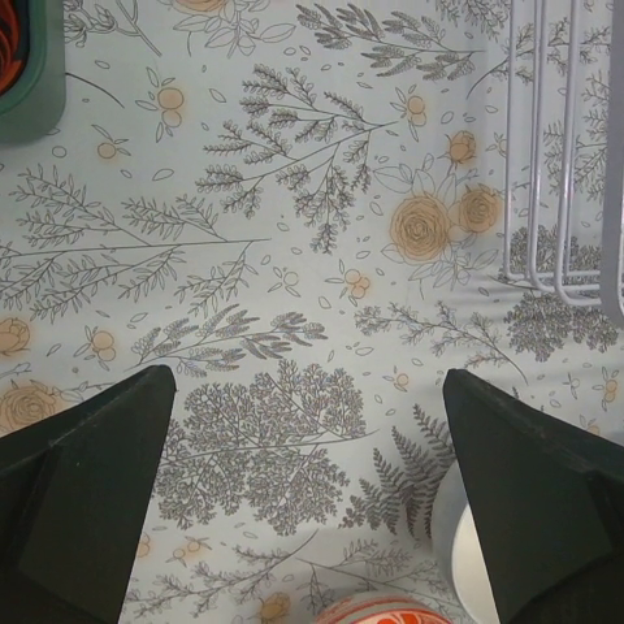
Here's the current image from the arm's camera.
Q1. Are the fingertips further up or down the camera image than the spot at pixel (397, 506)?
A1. The fingertips are further up in the camera image.

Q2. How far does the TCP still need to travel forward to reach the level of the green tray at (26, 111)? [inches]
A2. Approx. 3.8in.

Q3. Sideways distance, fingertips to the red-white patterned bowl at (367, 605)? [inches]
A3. 1.2in right to line up with the red-white patterned bowl.

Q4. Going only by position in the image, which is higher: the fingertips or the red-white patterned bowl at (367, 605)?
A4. In the image, the fingertips appear higher than the red-white patterned bowl at (367, 605).

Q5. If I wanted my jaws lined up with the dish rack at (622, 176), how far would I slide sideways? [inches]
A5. Roughly 4.9in right for the dish rack at (622, 176).

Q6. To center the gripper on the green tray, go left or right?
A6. My answer: left.

